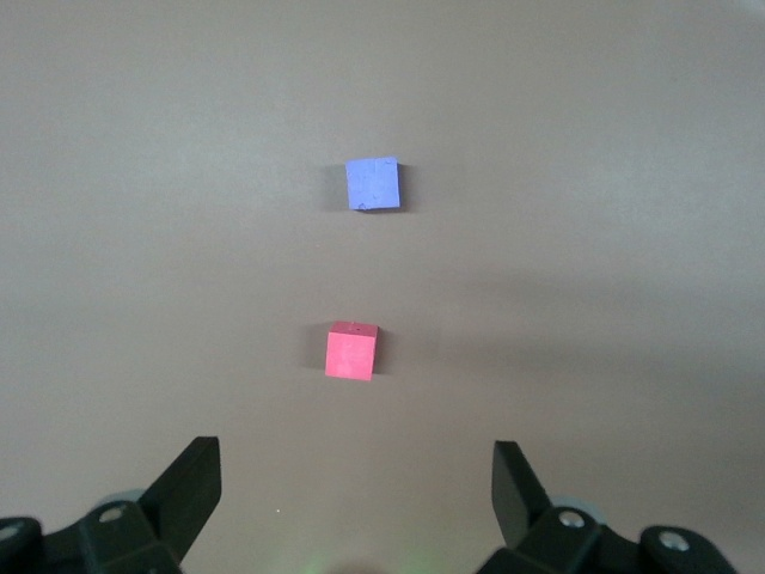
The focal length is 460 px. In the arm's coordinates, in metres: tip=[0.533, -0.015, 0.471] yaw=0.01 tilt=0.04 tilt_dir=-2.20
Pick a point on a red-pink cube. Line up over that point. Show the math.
Red-pink cube: at (352, 341)
Where the gripper would land: (388, 294)
Error right in the picture: about -0.046 m
Error up in the picture: about -0.053 m
Picture right, in the arm's axes = (cos(yaw), sin(yaw)) = (cos(0.01), sin(0.01)) = (1.000, 0.010)
Picture up, in the arm's axes = (-sin(yaw), cos(yaw)) = (-0.010, 1.000)
Move = error right * picture right + error up * picture up = -0.046 * (1.000, 0.010) + (-0.053) * (-0.010, 1.000) = (-0.045, -0.053) m
Target = tip + move = (0.533, -0.015) + (-0.045, -0.053) = (0.488, -0.068) m
Length of the move = sqrt((-0.045)^2 + (-0.053)^2) = 0.070 m
Lined up before the move (within 0.02 m)? 0.070 >= 0.02, so no
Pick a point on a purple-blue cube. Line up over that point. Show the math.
Purple-blue cube: at (373, 176)
Where the gripper would land: (388, 294)
Error right in the picture: about -0.012 m
Error up in the picture: about 0.151 m
Picture right, in the arm's axes = (cos(yaw), sin(yaw)) = (cos(0.01), sin(0.01)) = (1.000, 0.010)
Picture up, in the arm's axes = (-sin(yaw), cos(yaw)) = (-0.010, 1.000)
Move = error right * picture right + error up * picture up = -0.012 * (1.000, 0.010) + 0.151 * (-0.010, 1.000) = (-0.014, 0.151) m
Target = tip + move = (0.533, -0.015) + (-0.014, 0.151) = (0.519, 0.136) m
Length of the move = sqrt((-0.014)^2 + 0.151^2) = 0.152 m
Lined up before the move (within 0.02 m)? 0.152 >= 0.02, so no
